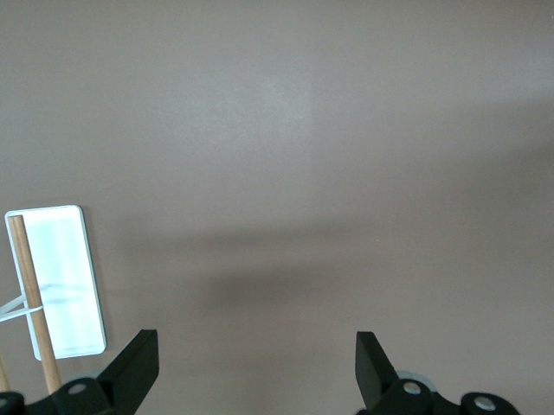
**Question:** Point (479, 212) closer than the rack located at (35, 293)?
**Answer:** no

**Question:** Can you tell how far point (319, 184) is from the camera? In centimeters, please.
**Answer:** approximately 52.3cm

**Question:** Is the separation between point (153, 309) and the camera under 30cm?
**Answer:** no

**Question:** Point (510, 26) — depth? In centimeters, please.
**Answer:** approximately 50.7cm

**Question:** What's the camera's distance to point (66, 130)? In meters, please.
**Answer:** approximately 0.484m

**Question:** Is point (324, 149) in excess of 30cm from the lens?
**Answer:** yes

